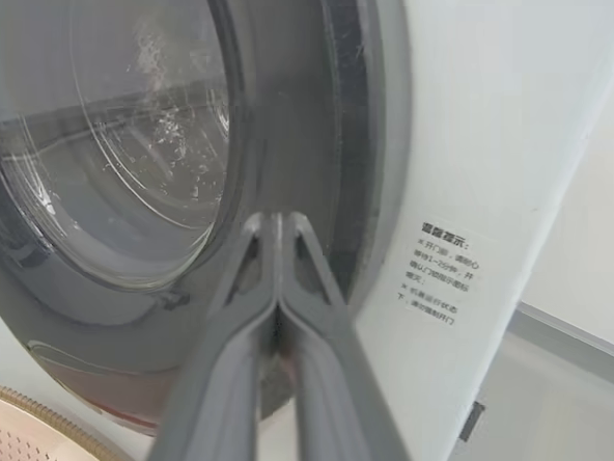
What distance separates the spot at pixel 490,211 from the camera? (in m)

0.209 meters.

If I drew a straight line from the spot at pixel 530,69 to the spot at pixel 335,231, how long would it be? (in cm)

9.0 centimeters.

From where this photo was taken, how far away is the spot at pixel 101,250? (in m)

0.360 meters.

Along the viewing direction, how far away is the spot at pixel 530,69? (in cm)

18.7 centimeters.

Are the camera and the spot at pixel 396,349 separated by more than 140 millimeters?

Yes.

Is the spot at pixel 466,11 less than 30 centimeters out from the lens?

Yes.

